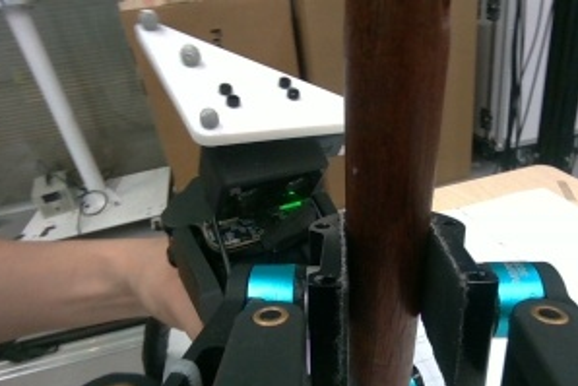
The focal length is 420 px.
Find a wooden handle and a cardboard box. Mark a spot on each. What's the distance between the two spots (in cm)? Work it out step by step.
Wooden handle: at (394, 30), depth: about 7.2 cm
Cardboard box: at (243, 24), depth: about 161.3 cm
Difference across the image: about 85.1 cm
Depth difference = 161.3 - 7.2 = 154.1 cm
Straight-line distance = sqrt(difference across the image^2 + depth difference^2) = sqrt(85.1^2 + 154.1^2) = 176.0 cm
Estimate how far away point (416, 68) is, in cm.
7.4
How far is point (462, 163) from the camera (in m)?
2.10
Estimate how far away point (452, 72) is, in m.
1.85
